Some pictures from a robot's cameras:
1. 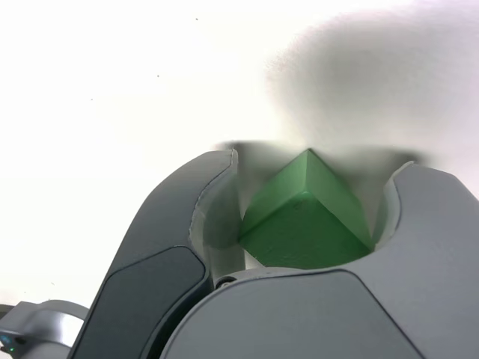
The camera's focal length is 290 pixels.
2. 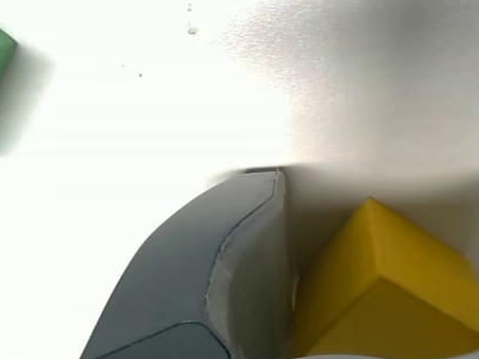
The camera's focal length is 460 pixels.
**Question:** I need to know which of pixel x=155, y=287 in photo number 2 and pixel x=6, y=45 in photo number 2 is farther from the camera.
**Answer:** pixel x=6, y=45 in photo number 2

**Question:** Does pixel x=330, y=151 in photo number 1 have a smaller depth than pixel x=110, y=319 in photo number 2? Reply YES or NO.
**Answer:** NO

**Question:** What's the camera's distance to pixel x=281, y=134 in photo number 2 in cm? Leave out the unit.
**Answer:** 13.1

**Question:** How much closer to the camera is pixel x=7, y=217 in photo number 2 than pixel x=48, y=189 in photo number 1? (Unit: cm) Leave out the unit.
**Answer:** 4.0

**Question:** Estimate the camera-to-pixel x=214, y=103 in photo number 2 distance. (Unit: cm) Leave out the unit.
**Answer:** 13.1

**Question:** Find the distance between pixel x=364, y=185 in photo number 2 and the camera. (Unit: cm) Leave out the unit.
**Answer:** 13.3

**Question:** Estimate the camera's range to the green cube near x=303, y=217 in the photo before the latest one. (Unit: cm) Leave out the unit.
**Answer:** 11.6

